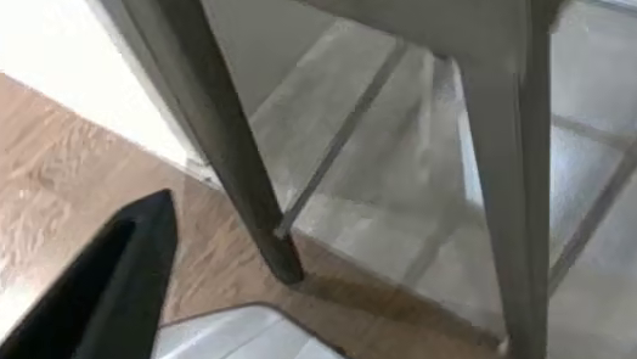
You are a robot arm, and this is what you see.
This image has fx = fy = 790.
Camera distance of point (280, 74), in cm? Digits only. 118.6
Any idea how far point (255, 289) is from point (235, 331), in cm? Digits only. 31.6
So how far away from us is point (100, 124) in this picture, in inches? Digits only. 49.0
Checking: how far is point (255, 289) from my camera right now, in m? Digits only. 0.999
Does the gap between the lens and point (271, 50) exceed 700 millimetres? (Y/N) Y
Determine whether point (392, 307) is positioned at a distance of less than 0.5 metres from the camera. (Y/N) N
